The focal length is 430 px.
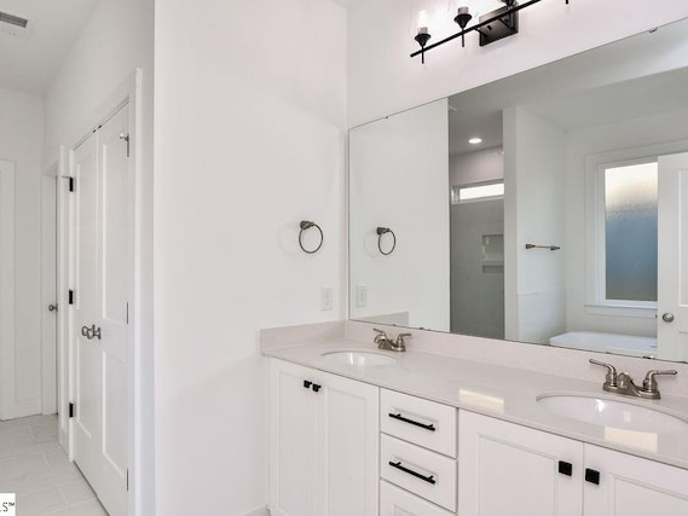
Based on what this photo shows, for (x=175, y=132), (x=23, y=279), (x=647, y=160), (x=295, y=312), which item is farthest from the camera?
(x=23, y=279)

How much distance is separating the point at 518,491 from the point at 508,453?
0.10m

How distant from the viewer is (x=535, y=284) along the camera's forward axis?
70.0 inches

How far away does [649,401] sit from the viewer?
1310 mm

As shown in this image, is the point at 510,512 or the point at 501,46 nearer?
the point at 510,512

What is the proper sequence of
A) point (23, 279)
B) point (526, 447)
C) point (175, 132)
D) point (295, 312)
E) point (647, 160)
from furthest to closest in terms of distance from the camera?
point (23, 279) → point (295, 312) → point (175, 132) → point (647, 160) → point (526, 447)

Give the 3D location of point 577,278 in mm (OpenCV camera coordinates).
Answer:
(894, 79, 1661)

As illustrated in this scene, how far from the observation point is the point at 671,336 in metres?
1.43

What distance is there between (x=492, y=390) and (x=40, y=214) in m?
3.87

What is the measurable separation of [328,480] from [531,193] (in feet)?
4.71

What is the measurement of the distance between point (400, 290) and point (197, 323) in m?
1.05

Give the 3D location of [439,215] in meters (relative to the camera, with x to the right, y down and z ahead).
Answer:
(0.48, -0.21, 2.15)

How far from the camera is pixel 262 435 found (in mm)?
2053

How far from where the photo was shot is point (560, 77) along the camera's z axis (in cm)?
168

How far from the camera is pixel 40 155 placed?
359 cm

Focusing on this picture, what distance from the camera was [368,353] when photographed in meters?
2.11

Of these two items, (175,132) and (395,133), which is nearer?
(175,132)

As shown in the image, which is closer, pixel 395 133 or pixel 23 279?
pixel 395 133

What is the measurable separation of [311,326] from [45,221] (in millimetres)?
2812

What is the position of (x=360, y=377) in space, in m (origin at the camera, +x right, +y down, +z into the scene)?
(0.06, 0.45, 1.59)

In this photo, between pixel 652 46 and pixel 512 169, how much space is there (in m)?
0.60

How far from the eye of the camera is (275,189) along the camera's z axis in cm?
214

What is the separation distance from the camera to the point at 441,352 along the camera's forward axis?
2010mm
